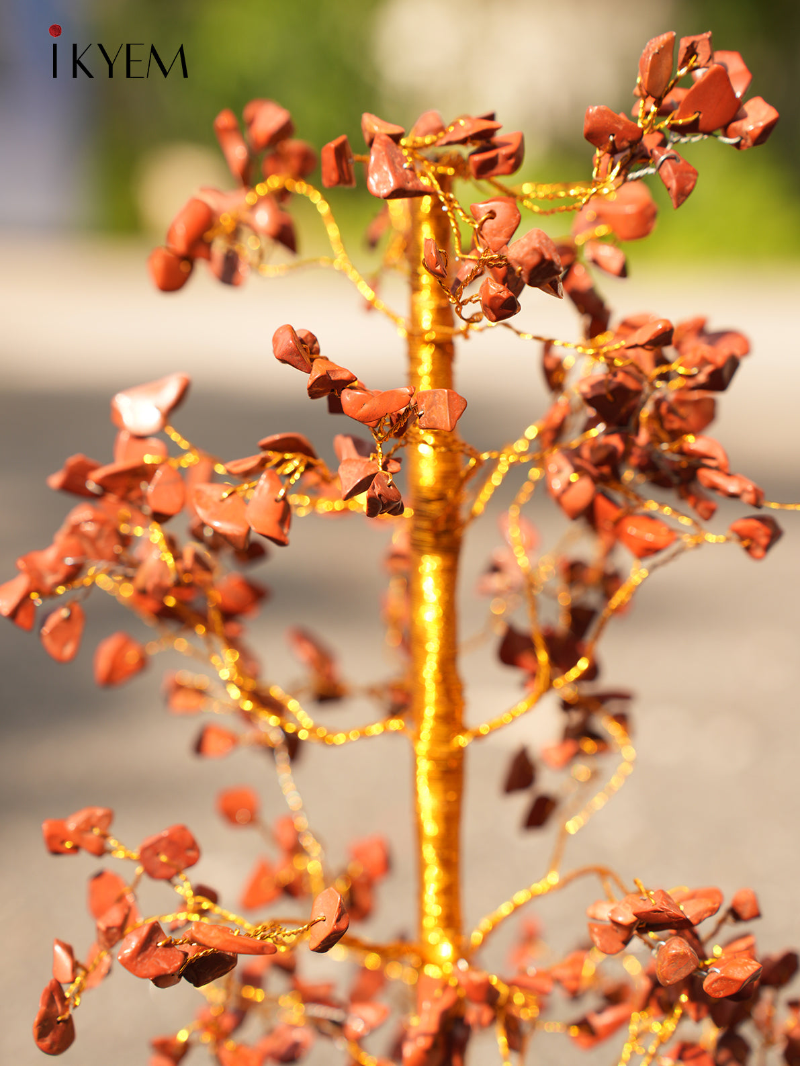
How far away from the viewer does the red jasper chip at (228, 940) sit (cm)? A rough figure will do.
about 15 centimeters
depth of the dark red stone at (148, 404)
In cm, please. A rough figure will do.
about 17 centimeters
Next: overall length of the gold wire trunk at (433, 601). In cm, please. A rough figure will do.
about 9 centimeters
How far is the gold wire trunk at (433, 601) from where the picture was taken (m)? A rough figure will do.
about 0.18 meters
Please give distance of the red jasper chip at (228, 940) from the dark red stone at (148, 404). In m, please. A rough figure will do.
about 0.06 meters
